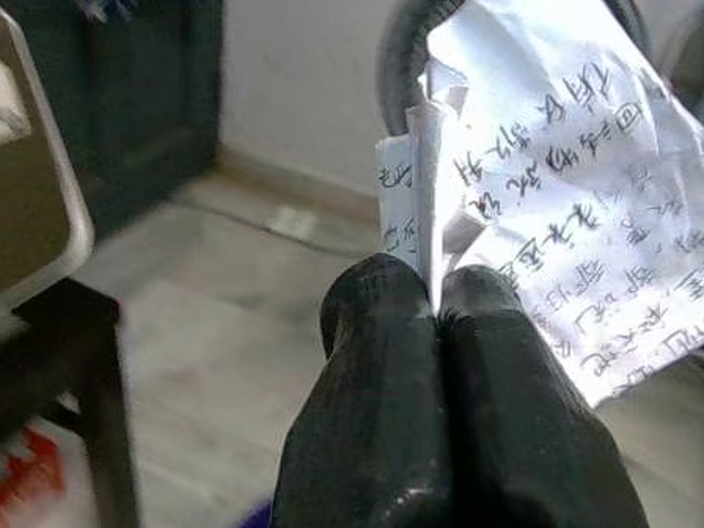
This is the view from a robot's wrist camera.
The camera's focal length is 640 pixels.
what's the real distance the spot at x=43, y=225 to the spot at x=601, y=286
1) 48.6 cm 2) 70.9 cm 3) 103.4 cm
1) 48.6 cm
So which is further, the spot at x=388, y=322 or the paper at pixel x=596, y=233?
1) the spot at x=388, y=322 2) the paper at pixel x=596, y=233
2) the paper at pixel x=596, y=233
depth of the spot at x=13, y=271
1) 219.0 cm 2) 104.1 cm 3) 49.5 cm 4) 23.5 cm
3) 49.5 cm
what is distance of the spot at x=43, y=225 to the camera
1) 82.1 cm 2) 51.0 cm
2) 51.0 cm
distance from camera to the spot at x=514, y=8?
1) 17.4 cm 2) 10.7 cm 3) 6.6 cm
2) 10.7 cm
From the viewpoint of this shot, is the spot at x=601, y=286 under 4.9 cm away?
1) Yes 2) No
2) No
